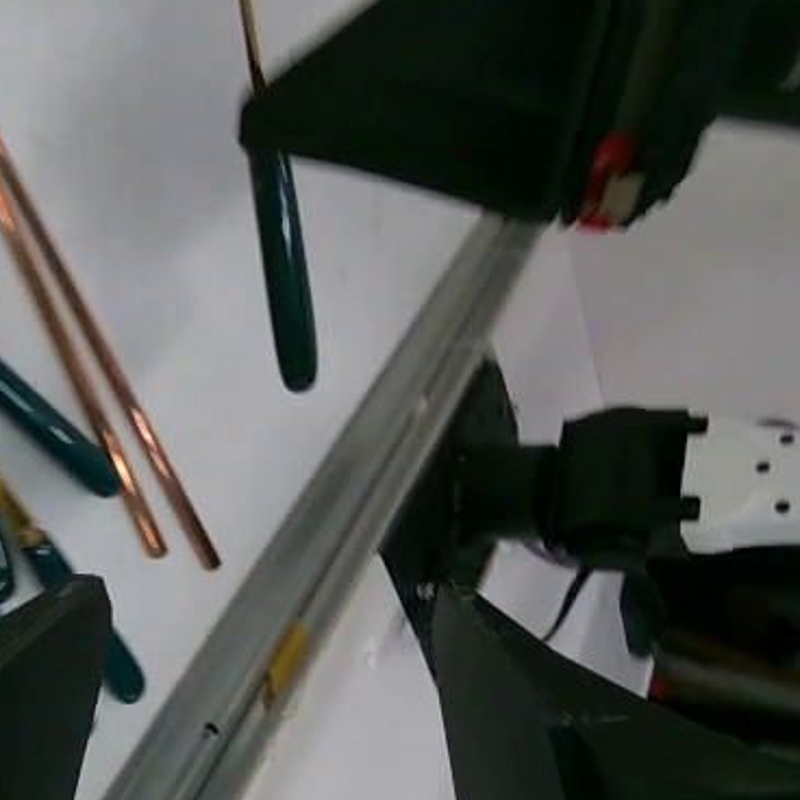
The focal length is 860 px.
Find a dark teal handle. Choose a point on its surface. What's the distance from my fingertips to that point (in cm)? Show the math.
Where the fingertips would meet: at (263, 599), depth: about 14.9 cm
Dark teal handle: at (270, 175), depth: about 21.6 cm
Ahead = object depth - fingertip depth = 21.6 - 14.9 = 6.7 cm
Right of the fingertips: about -0.1 cm
Down from the fingertips: about -10.0 cm
Distance = sqrt(ahead^2 + right^2 + down^2) = sqrt(6.7^2 + (-0.1)^2 + (-10.0)^2) = 12.0 cm
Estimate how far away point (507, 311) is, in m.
0.618
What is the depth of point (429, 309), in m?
0.531
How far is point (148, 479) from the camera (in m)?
0.336
